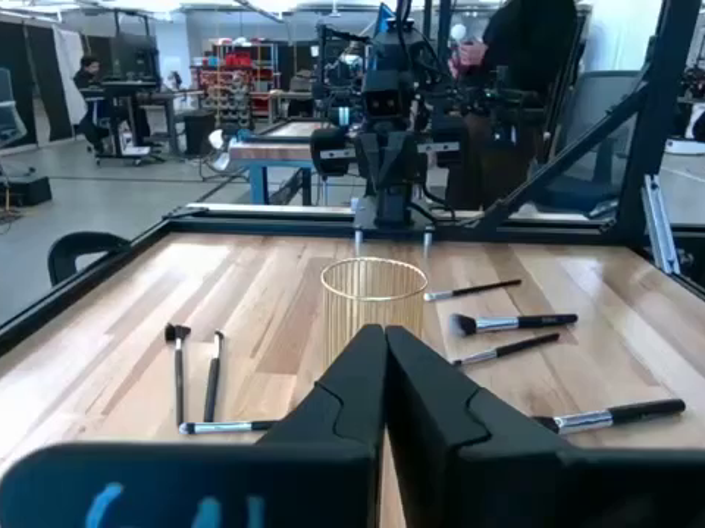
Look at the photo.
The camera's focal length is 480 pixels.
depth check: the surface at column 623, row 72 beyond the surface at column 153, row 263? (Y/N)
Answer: Y.
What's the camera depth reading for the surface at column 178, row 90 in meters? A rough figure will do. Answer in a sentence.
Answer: The depth is 4.7 m.
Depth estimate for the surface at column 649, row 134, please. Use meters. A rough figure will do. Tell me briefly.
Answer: 0.7 m.
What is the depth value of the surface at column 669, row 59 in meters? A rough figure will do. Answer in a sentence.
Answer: I'd say 0.6 m.
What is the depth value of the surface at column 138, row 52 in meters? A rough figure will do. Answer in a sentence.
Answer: I'd say 4.5 m.
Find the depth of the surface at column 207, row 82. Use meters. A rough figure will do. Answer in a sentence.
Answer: I'd estimate 4.6 m.
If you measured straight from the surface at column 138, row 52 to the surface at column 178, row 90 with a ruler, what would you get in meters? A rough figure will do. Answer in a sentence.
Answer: It's about 0.5 m.
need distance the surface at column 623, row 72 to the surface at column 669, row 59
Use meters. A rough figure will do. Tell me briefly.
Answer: Straight line: 2.1 m.
